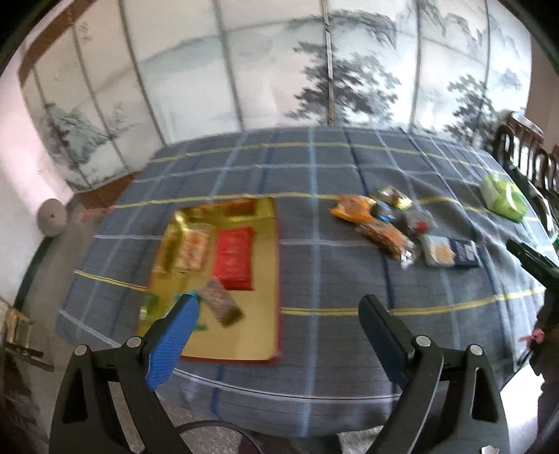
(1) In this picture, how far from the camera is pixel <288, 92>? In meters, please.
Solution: 0.883 meters
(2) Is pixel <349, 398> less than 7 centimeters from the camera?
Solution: no
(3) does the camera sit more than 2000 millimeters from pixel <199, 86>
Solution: no
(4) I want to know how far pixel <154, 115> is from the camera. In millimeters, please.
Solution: 943 millimeters
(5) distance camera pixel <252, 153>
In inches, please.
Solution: 20.6 inches
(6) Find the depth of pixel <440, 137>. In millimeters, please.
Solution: 930 millimeters
